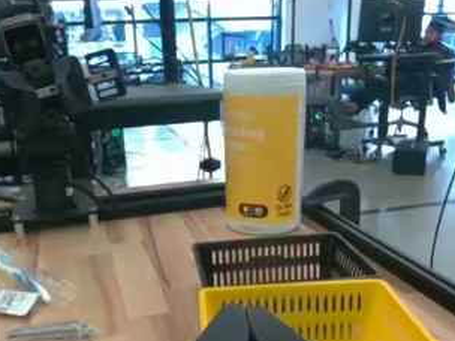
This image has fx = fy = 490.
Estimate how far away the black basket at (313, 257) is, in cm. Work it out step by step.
True span ≈ 16.1 cm
Opposite edges: (197, 264), (360, 254)
Apparent span = √((360 - 197)² + (264 - 254)²) = 163 px
Depth = focal length × true span / apparent span = 490 × 16.1 / 163 = 48.4 cm
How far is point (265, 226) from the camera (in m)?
0.65
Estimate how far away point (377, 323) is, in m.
0.39
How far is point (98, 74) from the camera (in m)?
0.57
